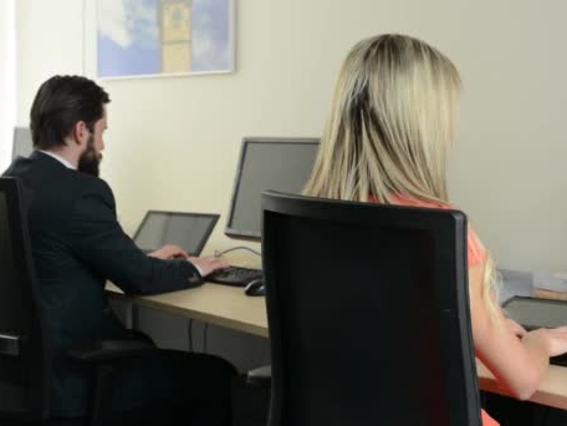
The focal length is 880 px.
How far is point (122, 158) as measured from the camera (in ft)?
12.5

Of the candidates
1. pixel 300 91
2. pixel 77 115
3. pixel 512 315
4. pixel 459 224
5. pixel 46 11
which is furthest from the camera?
pixel 46 11

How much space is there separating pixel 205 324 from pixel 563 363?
199 centimetres

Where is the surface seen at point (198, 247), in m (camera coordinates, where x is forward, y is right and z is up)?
(2.98, -0.29, -0.12)

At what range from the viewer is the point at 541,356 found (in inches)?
61.3

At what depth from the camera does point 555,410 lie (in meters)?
2.42

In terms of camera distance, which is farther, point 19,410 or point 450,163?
point 450,163

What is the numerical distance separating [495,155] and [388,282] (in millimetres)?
1395

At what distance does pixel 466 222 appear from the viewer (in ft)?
3.77

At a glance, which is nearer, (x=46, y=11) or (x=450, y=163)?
(x=450, y=163)

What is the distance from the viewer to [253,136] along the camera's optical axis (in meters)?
3.02

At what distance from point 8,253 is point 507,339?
1202 millimetres

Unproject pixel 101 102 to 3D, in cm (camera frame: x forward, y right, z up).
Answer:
(261, -54, 33)

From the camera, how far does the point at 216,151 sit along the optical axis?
335 centimetres

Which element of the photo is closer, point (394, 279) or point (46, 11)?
point (394, 279)

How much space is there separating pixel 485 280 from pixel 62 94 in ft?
5.18

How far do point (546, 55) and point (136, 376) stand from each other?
54.5 inches

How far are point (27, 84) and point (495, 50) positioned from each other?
2.54 meters

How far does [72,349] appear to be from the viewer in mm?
2131

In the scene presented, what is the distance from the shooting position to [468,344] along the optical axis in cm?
120

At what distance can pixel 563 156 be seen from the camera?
93.3 inches

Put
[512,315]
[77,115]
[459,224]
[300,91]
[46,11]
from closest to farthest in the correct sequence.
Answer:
[459,224] → [512,315] → [77,115] → [300,91] → [46,11]

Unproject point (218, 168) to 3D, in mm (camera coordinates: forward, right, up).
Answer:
(3350, -249, 168)
